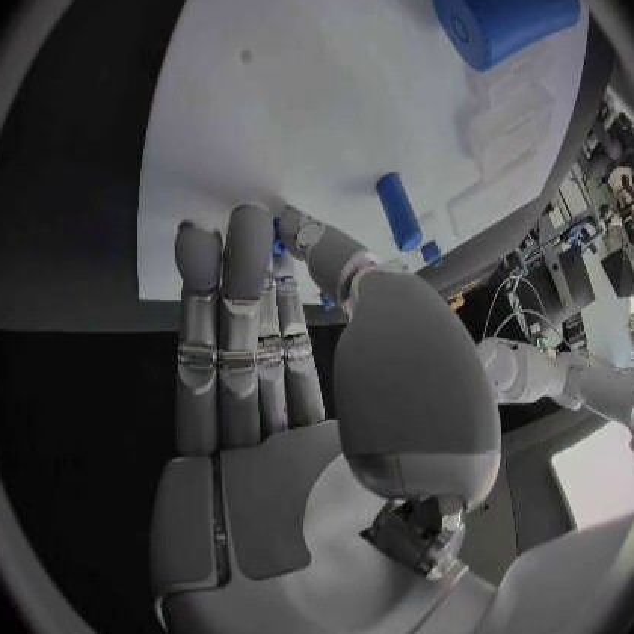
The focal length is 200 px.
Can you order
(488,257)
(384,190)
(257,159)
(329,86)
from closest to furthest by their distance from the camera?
1. (329,86)
2. (257,159)
3. (384,190)
4. (488,257)

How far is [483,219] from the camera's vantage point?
21.6 cm

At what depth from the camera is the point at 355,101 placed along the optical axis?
7.3 centimetres

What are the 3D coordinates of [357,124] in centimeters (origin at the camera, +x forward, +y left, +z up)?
(8.5, -2.0, 7.9)

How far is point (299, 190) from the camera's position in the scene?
117 mm

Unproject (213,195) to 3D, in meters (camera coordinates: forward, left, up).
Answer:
(0.098, 0.059, 0.054)

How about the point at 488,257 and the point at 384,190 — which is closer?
the point at 384,190

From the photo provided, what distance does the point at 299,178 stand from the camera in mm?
109

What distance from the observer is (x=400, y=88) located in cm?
6.8

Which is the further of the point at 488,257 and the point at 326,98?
the point at 488,257

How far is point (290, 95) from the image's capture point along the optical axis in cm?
6.6

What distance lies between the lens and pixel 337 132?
8.7 cm

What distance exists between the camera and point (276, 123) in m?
0.076

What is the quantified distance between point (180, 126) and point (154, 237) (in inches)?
2.69

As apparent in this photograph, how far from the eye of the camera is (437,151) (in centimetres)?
10.8

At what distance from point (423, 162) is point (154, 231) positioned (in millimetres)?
185

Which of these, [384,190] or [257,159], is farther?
[384,190]

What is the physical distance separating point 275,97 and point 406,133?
0.078m

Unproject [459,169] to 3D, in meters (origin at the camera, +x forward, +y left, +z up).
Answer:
(0.127, -0.120, 0.098)

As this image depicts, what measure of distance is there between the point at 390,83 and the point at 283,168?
66 mm

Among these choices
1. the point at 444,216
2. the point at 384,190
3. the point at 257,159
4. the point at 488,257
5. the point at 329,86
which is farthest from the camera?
the point at 488,257

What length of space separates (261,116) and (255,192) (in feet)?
0.134
